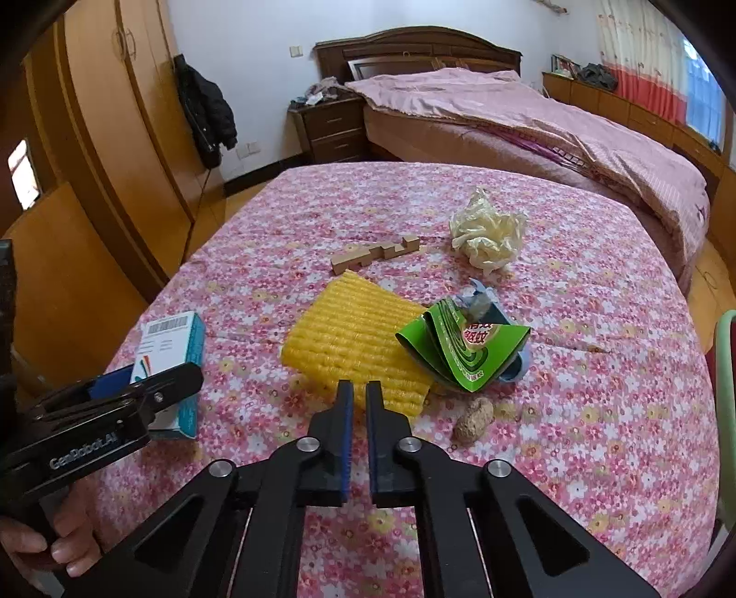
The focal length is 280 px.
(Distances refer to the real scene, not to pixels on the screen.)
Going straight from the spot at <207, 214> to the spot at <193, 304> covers 1.154 metres.
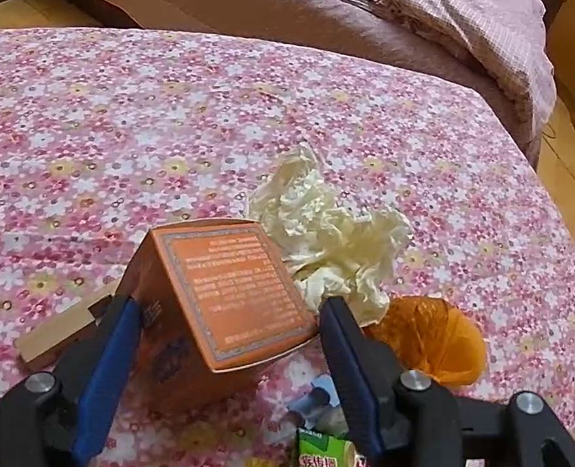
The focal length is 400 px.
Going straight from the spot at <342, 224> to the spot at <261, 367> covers 0.068 metres.
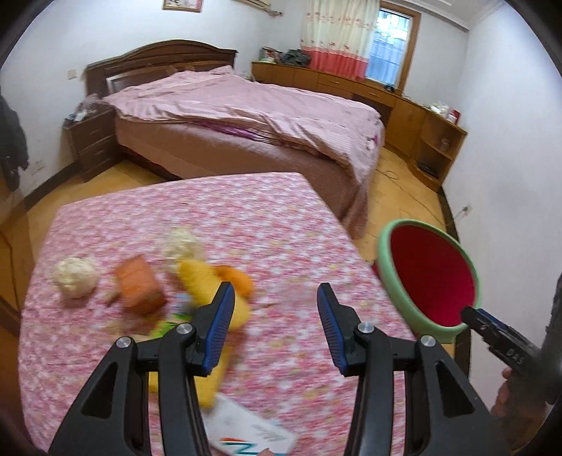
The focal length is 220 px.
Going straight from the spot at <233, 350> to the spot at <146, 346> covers 0.150 metres.
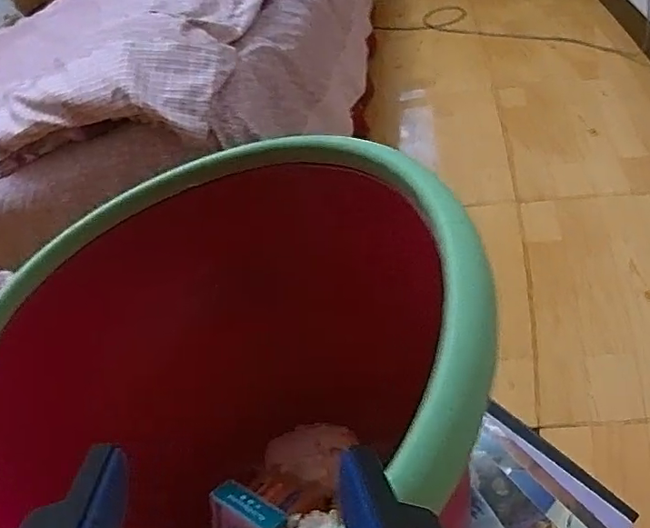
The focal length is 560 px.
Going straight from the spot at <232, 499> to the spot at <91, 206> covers 0.569 metres.
